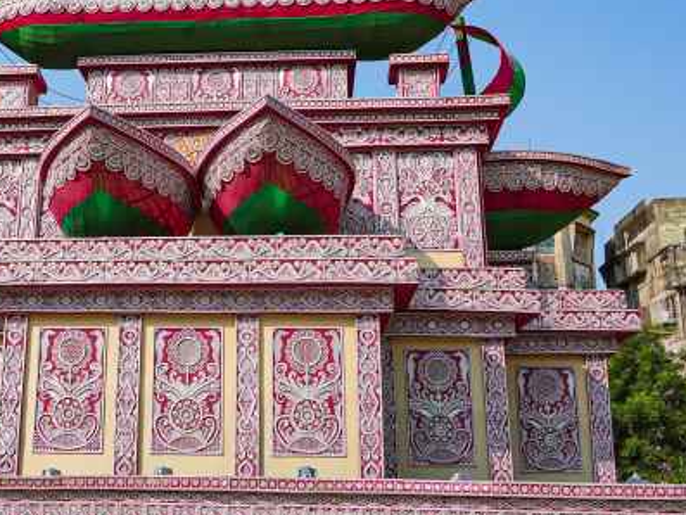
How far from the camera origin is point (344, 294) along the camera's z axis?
34.6 ft

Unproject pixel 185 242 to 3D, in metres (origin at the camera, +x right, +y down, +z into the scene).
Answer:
(-1.89, -0.18, 10.77)

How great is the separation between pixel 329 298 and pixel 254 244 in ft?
3.55

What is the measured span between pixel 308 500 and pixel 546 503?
7.17 ft

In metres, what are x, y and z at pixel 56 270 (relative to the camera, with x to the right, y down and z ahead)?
(-3.39, 0.15, 10.50)

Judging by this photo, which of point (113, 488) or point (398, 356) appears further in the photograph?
point (398, 356)

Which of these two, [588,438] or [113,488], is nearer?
[113,488]

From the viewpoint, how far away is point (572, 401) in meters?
12.2

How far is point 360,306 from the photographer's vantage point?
10.5 meters

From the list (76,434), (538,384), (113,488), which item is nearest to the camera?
(113,488)

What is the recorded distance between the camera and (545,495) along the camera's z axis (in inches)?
347

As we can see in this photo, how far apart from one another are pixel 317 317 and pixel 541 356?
346 cm

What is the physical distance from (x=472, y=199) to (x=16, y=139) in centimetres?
673

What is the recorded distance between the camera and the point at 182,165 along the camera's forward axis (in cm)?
1176

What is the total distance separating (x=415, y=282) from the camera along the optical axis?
10468 mm

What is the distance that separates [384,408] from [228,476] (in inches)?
87.1

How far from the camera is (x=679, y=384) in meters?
30.7

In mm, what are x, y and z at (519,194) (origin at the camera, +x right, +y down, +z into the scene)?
(2579, -956, 13826)

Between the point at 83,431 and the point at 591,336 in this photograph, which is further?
the point at 591,336

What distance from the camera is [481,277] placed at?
1173 cm

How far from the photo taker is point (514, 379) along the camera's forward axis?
12338 mm

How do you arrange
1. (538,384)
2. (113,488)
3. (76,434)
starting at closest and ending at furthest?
(113,488) → (76,434) → (538,384)

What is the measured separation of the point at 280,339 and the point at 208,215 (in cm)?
252
